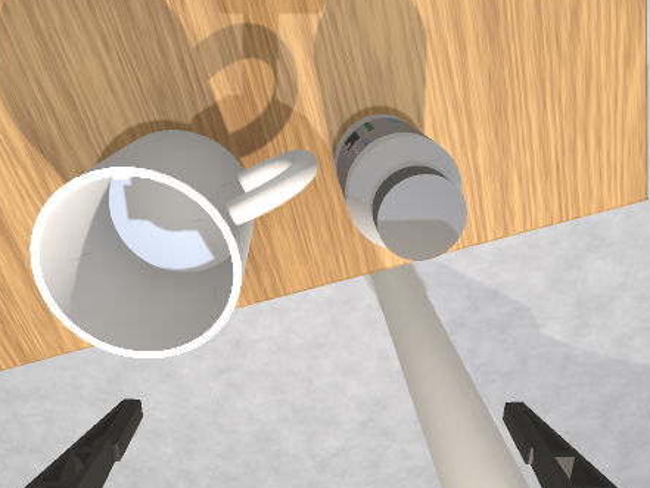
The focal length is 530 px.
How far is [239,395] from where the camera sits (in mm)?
1370

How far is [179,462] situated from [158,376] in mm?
287

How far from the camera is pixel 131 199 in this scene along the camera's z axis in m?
0.265

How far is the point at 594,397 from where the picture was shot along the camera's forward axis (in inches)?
56.52

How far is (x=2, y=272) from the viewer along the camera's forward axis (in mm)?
278

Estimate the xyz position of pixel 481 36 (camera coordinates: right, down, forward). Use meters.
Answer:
(0.071, -0.094, 0.253)

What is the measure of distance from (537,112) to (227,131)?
0.493 feet

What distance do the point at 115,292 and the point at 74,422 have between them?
1.351m

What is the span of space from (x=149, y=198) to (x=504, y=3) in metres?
0.188

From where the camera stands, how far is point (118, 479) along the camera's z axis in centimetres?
144.6

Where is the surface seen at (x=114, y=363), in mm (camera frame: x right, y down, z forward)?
(-534, 303, 1316)

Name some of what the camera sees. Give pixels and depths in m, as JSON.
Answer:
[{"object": "mug", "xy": [156, 241], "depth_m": 0.273}, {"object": "bottle", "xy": [400, 187], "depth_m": 0.174}]

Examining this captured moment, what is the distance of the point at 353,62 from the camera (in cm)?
25.3

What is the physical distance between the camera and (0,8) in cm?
23.7

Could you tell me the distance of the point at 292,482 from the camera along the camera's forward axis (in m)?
1.484
